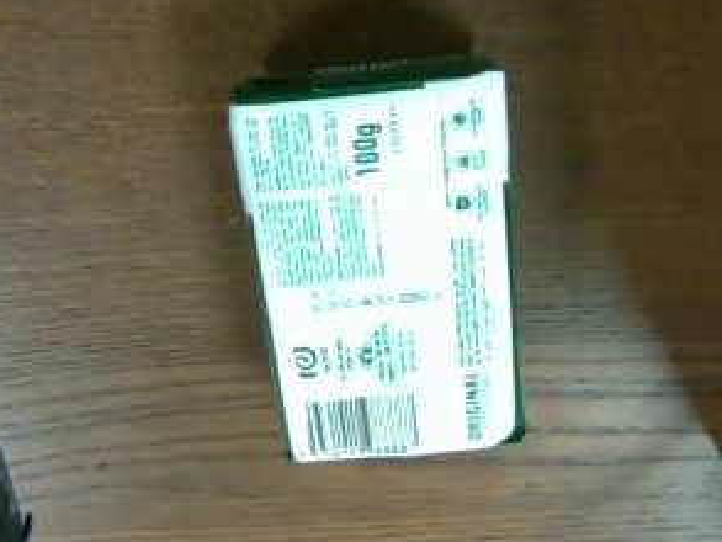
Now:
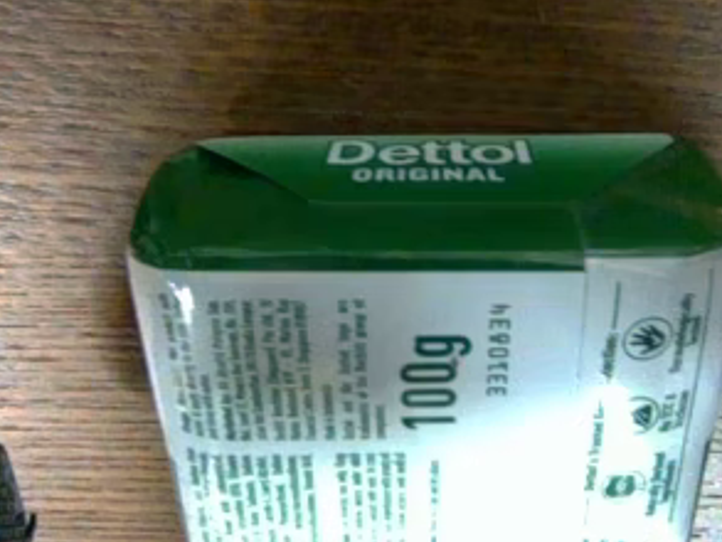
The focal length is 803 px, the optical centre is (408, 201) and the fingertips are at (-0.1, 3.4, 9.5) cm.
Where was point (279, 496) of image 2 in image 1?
[303, 224]
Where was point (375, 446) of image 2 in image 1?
[346, 189]
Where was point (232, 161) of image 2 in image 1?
[268, 76]
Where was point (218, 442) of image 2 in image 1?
[273, 193]
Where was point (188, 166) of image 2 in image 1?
[247, 80]
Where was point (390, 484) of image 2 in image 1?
[355, 212]
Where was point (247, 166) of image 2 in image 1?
[275, 76]
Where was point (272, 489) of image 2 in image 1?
[299, 219]
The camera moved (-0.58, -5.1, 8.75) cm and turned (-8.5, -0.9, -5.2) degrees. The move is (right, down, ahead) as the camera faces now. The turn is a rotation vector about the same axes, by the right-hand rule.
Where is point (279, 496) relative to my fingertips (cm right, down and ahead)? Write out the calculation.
Match in image 1: (303, 224)
Lens distortion: small
With the camera's turn undone = (303, 224) rotated by (8.5, 0.9, 5.2) degrees = (319, 95)
Disparity in y = 95 - 496 = -401 px
Pixels from centre = 95 - 201 = -106 px
Depth = (focal length × move down - pixels from centre × move ahead) / disparity = (803 × (-5.1) - (-106) × 8.75) / (-401) = (-4095.3 - (-927.5)) / (-401) = -3167.8 / (-401) = 7.9 cm
Right of the camera = (x - centre x) × depth / focal length = (279 - 408) × 7.9 / 803 = -1.3 cm
Down from the camera = (y - centre y) × depth / focal length = (496 - 201) × 7.9 / 803 = 2.9 cm
From the fingertips = (right, down, depth) - fingertips = (-1.3, 2.9, 7.9) - (-0.1, 3.4, 9.5) = (-1.2, -0.5, -1.6) cm
Between the fingers? maybe
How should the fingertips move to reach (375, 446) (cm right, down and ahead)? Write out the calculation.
Match in image 1: (346, 189)
Lens distortion: small
With the camera's turn undone = (346, 189) rotated by (8.5, 0.9, 5.2) degrees = (365, 64)
Disparity in y = 64 - 446 = -382 px
Pixels from centre = 64 - 201 = -137 px
Depth = (focal length × move down - pixels from centre × move ahead) / disparity = (803 × (-5.1) - (-137) × 8.75) / (-382) = (-4095.3 - (-1198.75)) / (-382) = -2896.55 / (-382) = 7.6 cm
Right of the camera = (x - centre x) × depth / focal length = (375 - 408) × 7.6 / 803 = -0.3 cm
Down from the camera = (y - centre y) × depth / focal length = (446 - 201) × 7.6 / 803 = 2.3 cm
From the fingertips = (right, down, depth) - fingertips = (-0.3, 2.3, 7.6) - (-0.1, 3.4, 9.5) = (-0.2, -1.1, -1.9) cm
Between the fingers? maybe
